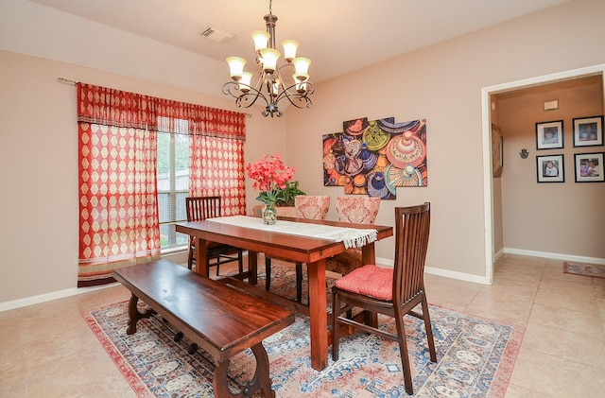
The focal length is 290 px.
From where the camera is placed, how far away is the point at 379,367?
179 centimetres

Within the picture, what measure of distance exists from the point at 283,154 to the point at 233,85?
5.04 feet

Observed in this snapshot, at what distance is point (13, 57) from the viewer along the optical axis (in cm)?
280

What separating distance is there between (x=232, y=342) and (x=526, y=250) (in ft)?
16.1

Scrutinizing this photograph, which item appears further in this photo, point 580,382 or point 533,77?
point 533,77

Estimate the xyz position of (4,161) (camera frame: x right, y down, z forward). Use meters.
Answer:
(-2.88, -0.37, 2.77)

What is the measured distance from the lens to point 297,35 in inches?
130

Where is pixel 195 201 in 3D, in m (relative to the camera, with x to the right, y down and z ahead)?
(-1.34, 0.04, 3.57)

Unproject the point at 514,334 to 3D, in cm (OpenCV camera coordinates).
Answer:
(158, 100, 213)

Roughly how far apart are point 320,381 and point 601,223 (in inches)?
176

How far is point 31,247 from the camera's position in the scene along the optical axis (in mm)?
2916

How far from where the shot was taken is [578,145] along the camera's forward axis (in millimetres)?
3982

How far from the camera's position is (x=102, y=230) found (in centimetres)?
330

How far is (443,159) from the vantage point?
3514 mm

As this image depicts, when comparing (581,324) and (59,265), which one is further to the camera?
(59,265)

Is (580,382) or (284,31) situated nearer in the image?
(580,382)

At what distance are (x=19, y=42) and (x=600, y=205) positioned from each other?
6996mm

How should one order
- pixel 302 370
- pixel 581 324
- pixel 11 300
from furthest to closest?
pixel 11 300
pixel 581 324
pixel 302 370

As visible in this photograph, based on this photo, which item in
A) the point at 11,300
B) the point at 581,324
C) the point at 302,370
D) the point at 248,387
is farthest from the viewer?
the point at 11,300

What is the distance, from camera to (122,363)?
189 cm

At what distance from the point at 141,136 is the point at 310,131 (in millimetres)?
2570

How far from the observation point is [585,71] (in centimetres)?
265

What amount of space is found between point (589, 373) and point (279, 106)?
4.95m
